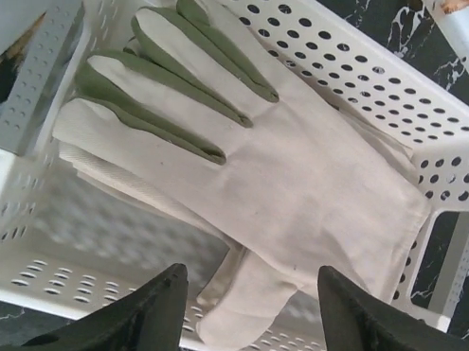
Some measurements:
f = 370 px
What's the fingertip-to-target distance if the target is the basket located at (x=451, y=176)? (Unit: inches) No need to be exact.
=> 9
